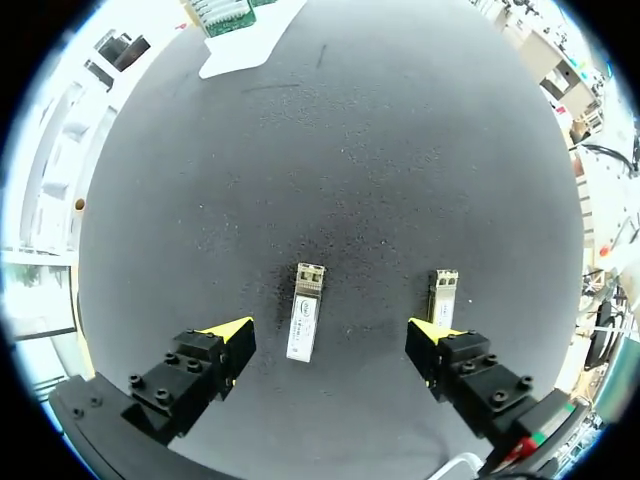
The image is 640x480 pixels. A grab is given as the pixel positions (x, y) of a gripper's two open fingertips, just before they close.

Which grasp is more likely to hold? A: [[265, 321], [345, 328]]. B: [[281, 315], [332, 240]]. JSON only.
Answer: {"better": "A", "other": "slips"}

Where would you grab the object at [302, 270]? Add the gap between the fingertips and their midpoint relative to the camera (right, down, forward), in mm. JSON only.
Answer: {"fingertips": [[275, 308], [338, 320]], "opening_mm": 37, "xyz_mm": [-13, 40, 115]}

